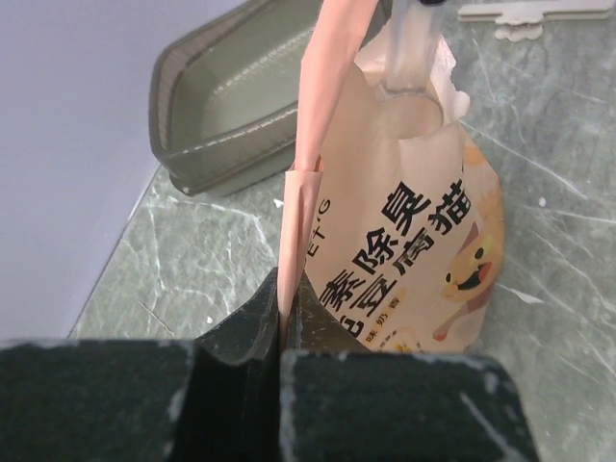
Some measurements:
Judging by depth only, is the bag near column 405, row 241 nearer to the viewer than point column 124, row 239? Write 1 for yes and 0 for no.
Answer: 1
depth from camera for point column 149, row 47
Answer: Around 62.3 centimetres.
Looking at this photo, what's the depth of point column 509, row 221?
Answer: Around 34.3 centimetres.
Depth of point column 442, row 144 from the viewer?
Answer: Around 18.9 centimetres.
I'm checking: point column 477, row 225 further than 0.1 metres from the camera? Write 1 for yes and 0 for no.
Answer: 1
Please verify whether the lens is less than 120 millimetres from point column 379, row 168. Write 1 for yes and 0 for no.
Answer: 0
